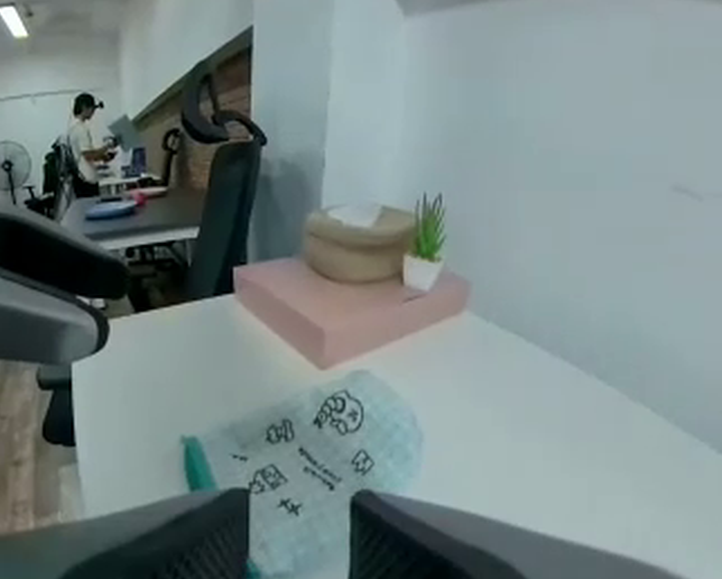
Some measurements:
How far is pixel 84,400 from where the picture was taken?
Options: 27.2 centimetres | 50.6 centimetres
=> 27.2 centimetres
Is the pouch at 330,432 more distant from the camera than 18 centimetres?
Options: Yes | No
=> Yes
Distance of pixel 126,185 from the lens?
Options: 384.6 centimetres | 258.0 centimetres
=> 258.0 centimetres
